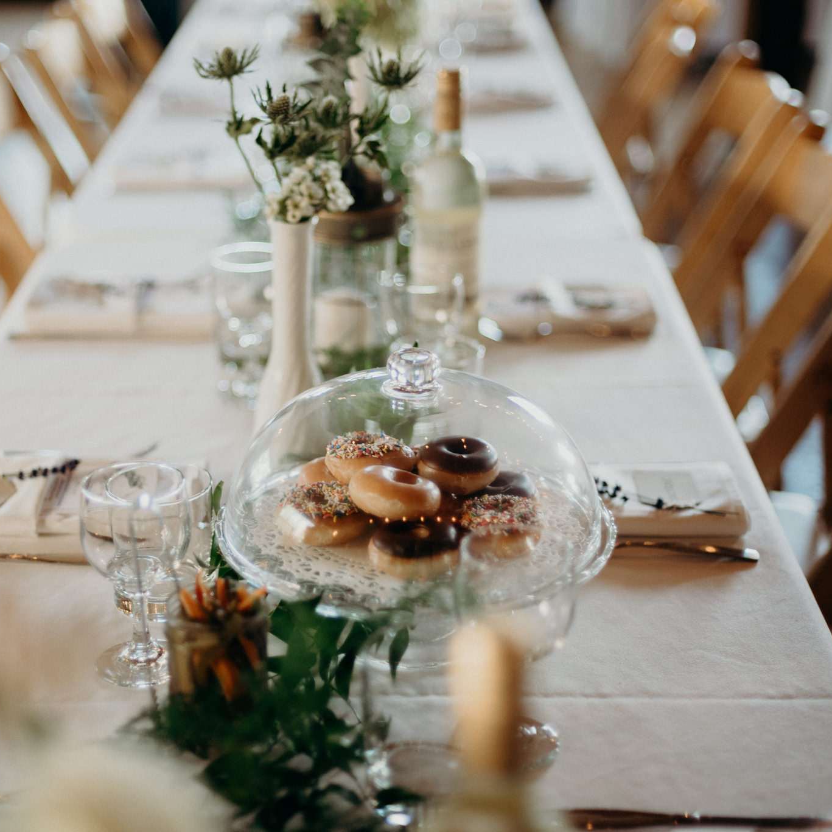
What distance is the white wine bottle located at [448, 202] from the camera at? Report lengths in metres. Answer in a sentence.
It's roughly 1.70 m from the lens.
Need the farther of the wine glass located at [521, 605] and the white ceramic vase from the camera. Tell me briefly.
The white ceramic vase, by depth.
Camera-to-glass dome cover range? Report lengths in metres. Tell me briefly.
Looks like 1.29 m.
Could you estimate how far the point at [301, 122] is from the camera? Report lengths in metres. Tell me briefly.
Estimated at 1.37 m.
How far into the scene is the point at [367, 142], counting from the camera? Report lengths in metres. Answer in a sentence.
It's 1.45 m away.
Estimate how far from the lens the point at [170, 538] is. Report lengths in metres. Answer in a sentence.
It's about 1.21 m away.
